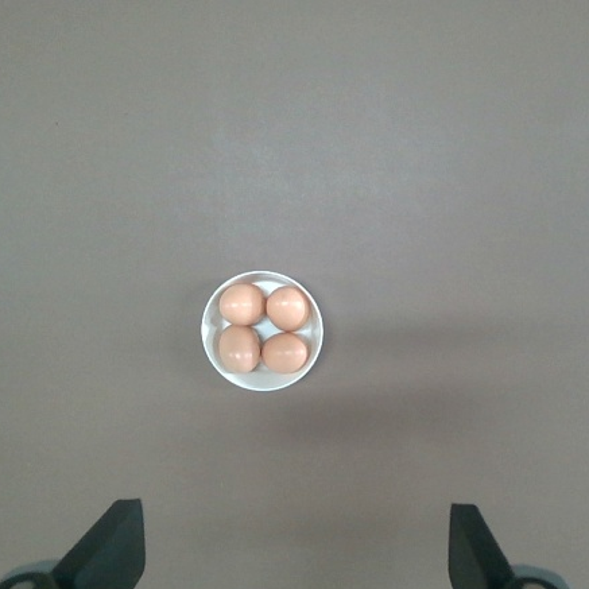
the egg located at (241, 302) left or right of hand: left
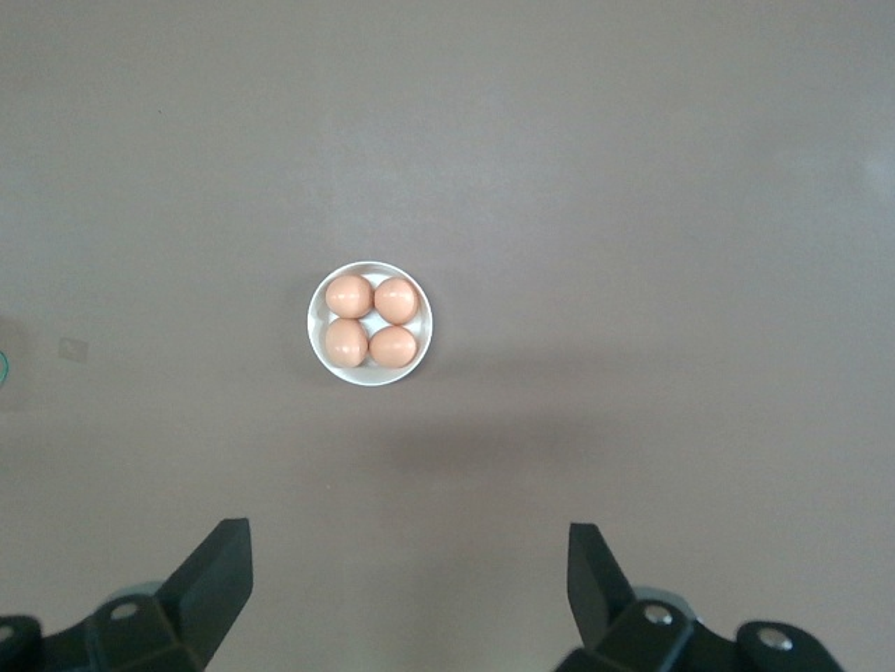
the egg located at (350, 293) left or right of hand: left
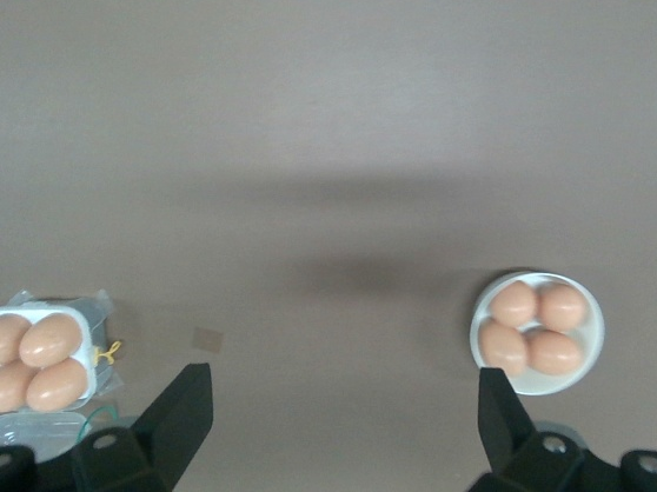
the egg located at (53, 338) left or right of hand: left
